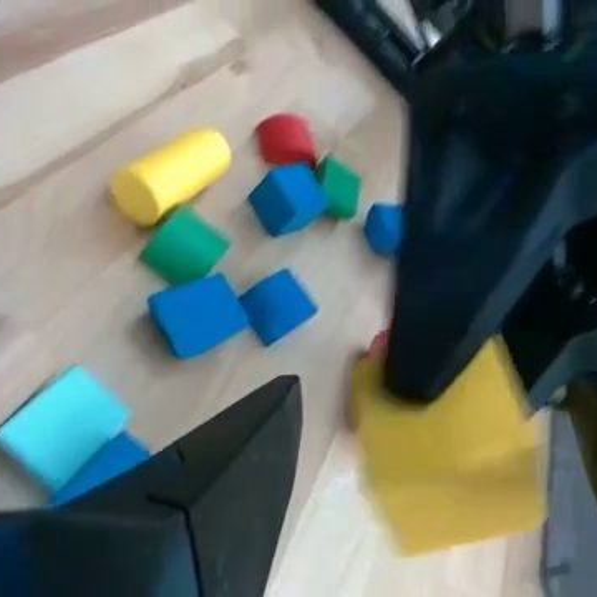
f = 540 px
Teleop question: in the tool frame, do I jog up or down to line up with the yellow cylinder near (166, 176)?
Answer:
up
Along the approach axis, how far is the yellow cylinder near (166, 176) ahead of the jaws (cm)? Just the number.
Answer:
16.5
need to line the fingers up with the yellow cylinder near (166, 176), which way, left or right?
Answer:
left
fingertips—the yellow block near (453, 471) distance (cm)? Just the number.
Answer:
1.9
